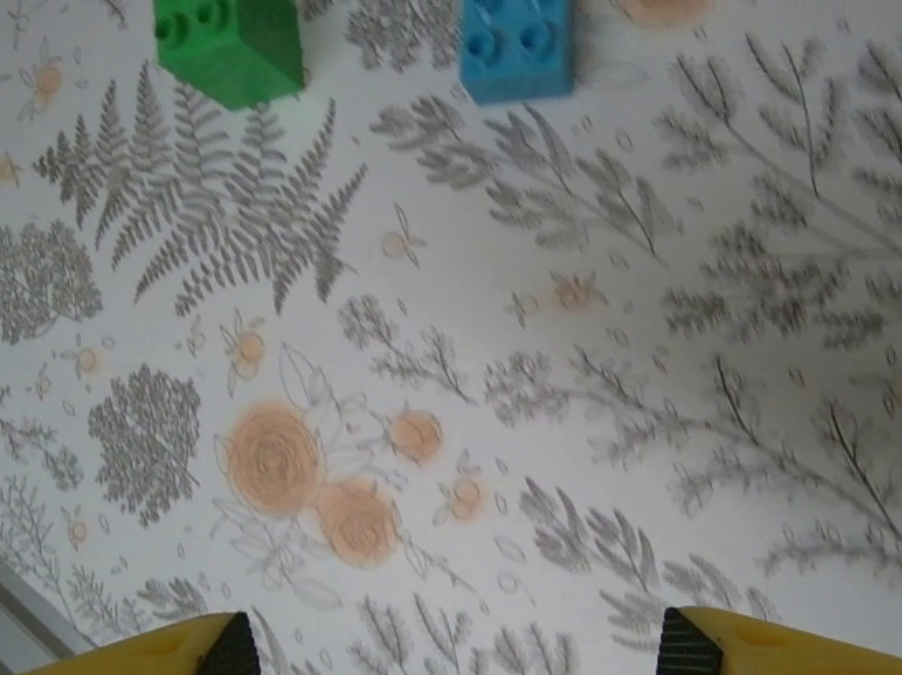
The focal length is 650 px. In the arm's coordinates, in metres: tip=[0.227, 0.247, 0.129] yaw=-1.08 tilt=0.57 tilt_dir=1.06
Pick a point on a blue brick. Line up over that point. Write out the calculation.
Blue brick: at (517, 42)
Going straight down, the gripper lands at: (574, 519)
Offset right in the picture: about -0.008 m
Offset up in the picture: about 0.140 m
Picture right, in the arm's axes = (cos(yaw), sin(yaw)) = (cos(-1.08), sin(-1.08)) = (0.471, -0.882)
Picture up, in the arm's axes = (-sin(yaw), cos(yaw)) = (0.882, 0.471)
Move = offset right * picture right + offset up * picture up = -0.008 * (0.471, -0.882) + 0.140 * (0.882, 0.471) = (0.120, 0.073) m
Target = tip + move = (0.227, 0.247) + (0.120, 0.073) = (0.347, 0.320) m
Length of the move = sqrt(0.120^2 + 0.073^2) = 0.140 m
Already lined up (within 0.02 m)? 0.140 >= 0.02, so no
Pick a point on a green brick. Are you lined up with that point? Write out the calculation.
Green brick: at (230, 42)
Going straight down, the gripper lands at: (574, 519)
Offset right in the picture: about -0.095 m
Offset up in the picture: about 0.149 m
Picture right, in the arm's axes = (cos(yaw), sin(yaw)) = (cos(-1.08), sin(-1.08)) = (0.471, -0.882)
Picture up, in the arm's axes = (-sin(yaw), cos(yaw)) = (0.882, 0.471)
Move = offset right * picture right + offset up * picture up = -0.095 * (0.471, -0.882) + 0.149 * (0.882, 0.471) = (0.087, 0.154) m
Target = tip + move = (0.227, 0.247) + (0.087, 0.154) = (0.314, 0.401) m
Length of the move = sqrt(0.087^2 + 0.154^2) = 0.177 m
Lined up (within 0.02 m)? 0.177 >= 0.02, so no
